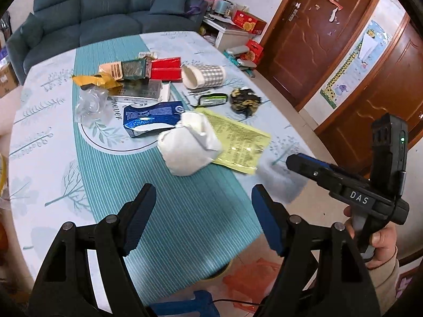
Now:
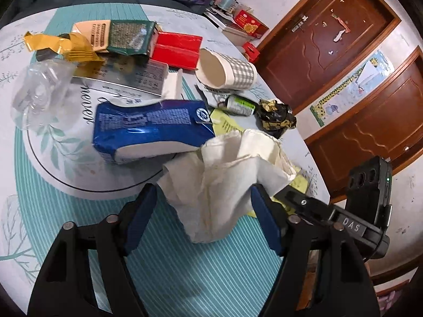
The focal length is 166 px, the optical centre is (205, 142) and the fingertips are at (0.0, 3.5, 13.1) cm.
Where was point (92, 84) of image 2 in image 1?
[118, 99]
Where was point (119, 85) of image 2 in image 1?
[133, 97]
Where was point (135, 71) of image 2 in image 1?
[142, 87]
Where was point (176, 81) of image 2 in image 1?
[168, 89]
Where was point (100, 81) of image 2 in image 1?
[122, 96]
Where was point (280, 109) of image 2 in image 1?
[243, 93]
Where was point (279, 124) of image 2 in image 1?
[241, 103]
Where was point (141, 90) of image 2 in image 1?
[146, 98]
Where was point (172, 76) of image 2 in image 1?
[165, 87]
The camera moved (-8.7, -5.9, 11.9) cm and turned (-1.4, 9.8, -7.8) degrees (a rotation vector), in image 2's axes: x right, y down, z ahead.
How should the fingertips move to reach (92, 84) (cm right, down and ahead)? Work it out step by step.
In image 1: (118, 99)
Lens distortion: too large to triangulate
Estimated depth ≈ 15.6 cm
Right of the camera ≈ -13.4 cm
Down from the camera ≈ -7.0 cm
Offset = (right, down, depth) − fingertips = (-13.4, -7.0, 15.6) − (0.0, 3.5, 13.1) = (-13.4, -10.5, 2.5) cm
Between the fingers? no
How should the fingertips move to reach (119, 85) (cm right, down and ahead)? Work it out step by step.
In image 1: (133, 97)
Lens distortion: significant, but it mostly cancels in the depth
Without the rotation = (133, 97) rotated by (1.4, -9.8, 7.8) degrees = (104, 76)
Parallax in x = 104 − 119 = -15 px
Pixels from centre = 104 − 205 = -101 px
Depth = (focal length × move right − pixels from centre × move ahead) / parallax = (166 × (-8.7) − (-101) × 11.9) / (-15) = (-1444.2 − (-1201.9)) / (-15) = -242.3 / (-15) = 16.2 cm
Right of the camera ≈ -9.7 cm
Down from the camera ≈ -6.6 cm
Offset = (right, down, depth) − fingertips = (-9.7, -6.6, 16.2) − (0.0, 3.5, 13.1) = (-9.7, -10.1, 3.1) cm
Between the fingers? no
